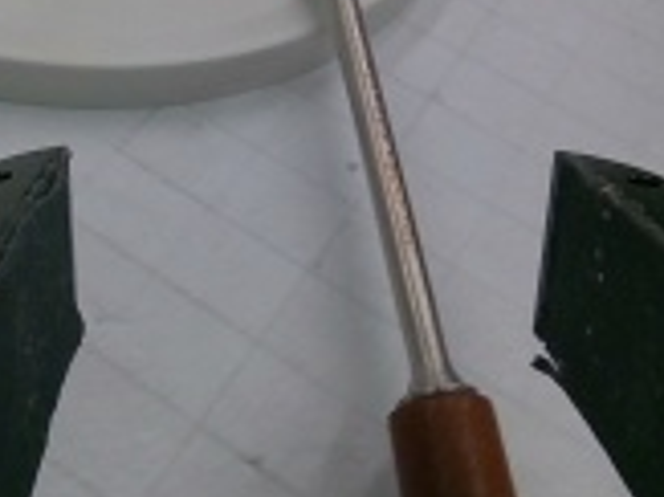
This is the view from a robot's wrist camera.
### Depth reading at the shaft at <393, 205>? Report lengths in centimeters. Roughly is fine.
19

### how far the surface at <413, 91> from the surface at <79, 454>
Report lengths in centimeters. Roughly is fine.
11

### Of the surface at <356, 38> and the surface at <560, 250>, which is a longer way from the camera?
surface at <356, 38>

